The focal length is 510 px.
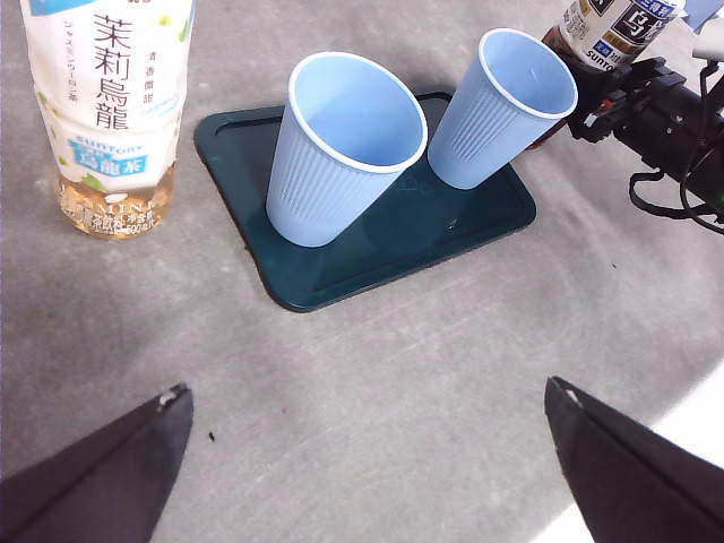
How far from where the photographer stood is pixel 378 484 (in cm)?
31.2

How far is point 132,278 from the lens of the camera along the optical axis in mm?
309

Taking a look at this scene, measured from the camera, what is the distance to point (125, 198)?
0.918 ft

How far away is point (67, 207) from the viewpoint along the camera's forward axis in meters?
0.29

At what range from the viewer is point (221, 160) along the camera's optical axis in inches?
14.31

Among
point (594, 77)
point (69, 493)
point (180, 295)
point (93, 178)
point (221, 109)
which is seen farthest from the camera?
point (594, 77)

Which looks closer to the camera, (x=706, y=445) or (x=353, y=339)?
(x=353, y=339)

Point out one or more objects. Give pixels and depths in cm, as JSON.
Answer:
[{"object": "tray", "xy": [373, 255], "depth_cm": 38.1}]

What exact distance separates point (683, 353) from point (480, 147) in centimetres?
27.9

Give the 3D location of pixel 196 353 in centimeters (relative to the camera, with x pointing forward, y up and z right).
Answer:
(30.4, -4.8, -10.3)

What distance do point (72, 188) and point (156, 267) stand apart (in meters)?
0.07

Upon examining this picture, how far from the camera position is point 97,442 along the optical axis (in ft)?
0.30

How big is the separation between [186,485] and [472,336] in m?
0.22

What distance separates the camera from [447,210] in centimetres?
43.3

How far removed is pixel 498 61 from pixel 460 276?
17.1cm

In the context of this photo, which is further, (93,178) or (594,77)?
(594,77)

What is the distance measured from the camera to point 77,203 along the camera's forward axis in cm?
28.4

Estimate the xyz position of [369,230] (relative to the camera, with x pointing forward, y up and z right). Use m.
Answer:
(0.390, 0.032, -0.001)
